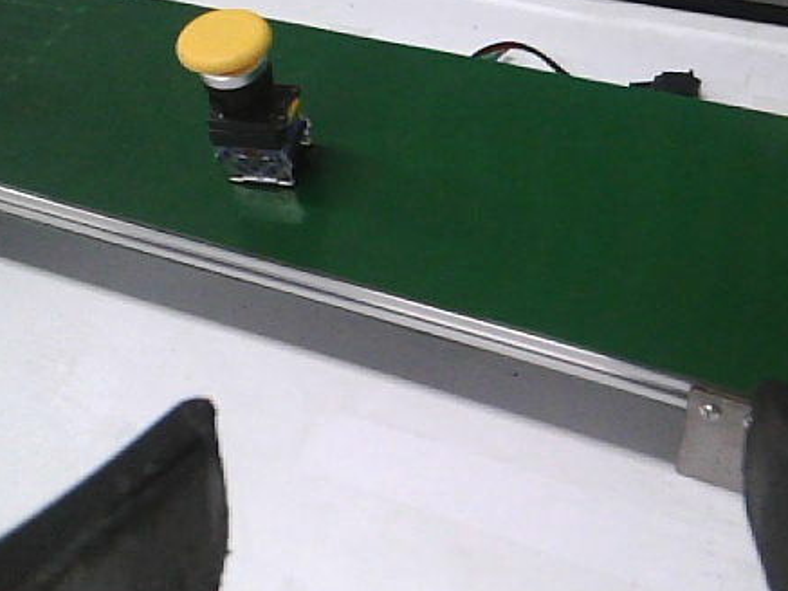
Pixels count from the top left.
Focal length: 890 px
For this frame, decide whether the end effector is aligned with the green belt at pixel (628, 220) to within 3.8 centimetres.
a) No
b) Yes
a
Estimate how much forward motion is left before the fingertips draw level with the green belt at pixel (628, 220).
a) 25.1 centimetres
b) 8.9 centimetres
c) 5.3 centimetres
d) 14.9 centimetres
a
